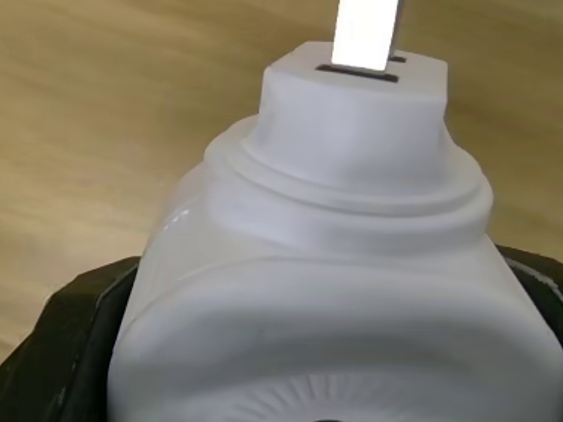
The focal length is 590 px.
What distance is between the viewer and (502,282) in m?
0.068

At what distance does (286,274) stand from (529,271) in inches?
1.50

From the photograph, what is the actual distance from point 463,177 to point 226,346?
3.4 cm

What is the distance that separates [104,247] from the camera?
15.9 cm

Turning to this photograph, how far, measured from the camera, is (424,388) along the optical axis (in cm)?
6.7

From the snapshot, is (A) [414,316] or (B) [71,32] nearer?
(A) [414,316]

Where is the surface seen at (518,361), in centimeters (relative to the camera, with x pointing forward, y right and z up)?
(6.5, 2.6, -1.7)

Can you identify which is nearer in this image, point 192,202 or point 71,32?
point 192,202

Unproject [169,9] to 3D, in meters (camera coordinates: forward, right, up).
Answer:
(0.140, -0.027, 0.049)

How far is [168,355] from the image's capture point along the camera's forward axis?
6.3 centimetres

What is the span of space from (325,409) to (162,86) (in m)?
0.100

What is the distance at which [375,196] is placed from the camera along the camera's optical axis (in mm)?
64

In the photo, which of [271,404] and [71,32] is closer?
[271,404]

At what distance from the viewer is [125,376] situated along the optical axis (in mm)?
65

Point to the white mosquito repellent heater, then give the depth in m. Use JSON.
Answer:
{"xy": [334, 361], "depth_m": 0.065}

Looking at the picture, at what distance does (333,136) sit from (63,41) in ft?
0.348

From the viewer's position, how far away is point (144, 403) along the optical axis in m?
0.066

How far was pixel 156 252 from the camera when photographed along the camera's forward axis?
75 millimetres
